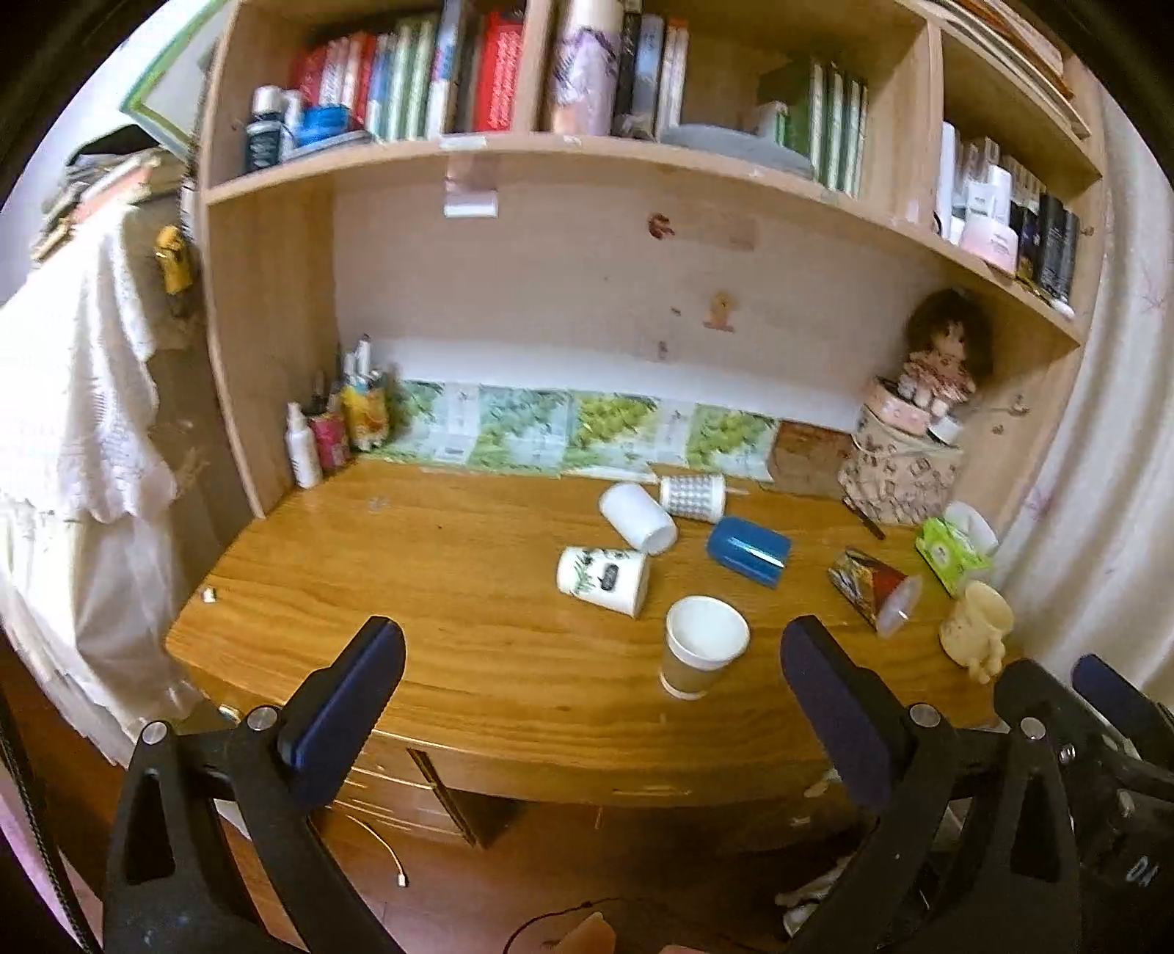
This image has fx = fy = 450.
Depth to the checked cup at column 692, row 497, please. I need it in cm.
The depth is 59.4 cm.
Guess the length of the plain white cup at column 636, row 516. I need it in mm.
About 107 mm, I think.
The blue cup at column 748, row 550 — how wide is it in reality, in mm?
About 64 mm.
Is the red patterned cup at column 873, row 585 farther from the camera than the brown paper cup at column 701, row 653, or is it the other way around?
The red patterned cup, I'd say.
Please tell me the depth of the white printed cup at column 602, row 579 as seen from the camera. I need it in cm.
The depth is 44.6 cm.
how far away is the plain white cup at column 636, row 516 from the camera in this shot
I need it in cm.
It's roughly 54.6 cm from the lens.
